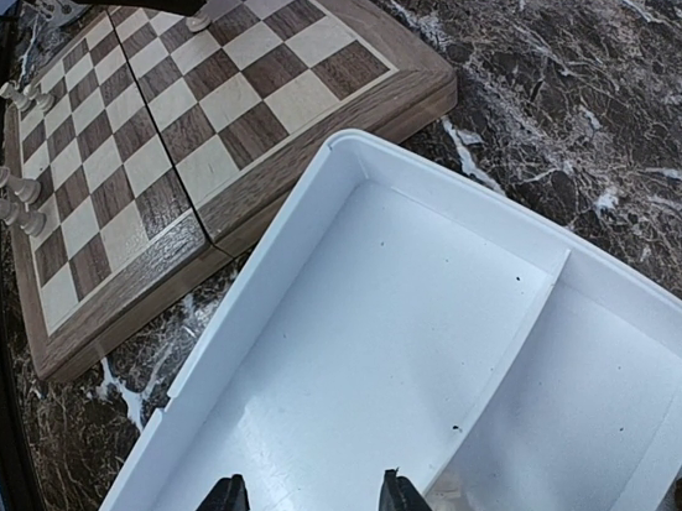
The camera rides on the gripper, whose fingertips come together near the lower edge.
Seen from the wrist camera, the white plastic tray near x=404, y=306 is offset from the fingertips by 3.9 cm right.
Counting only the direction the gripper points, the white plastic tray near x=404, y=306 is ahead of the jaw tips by 9.6 cm.
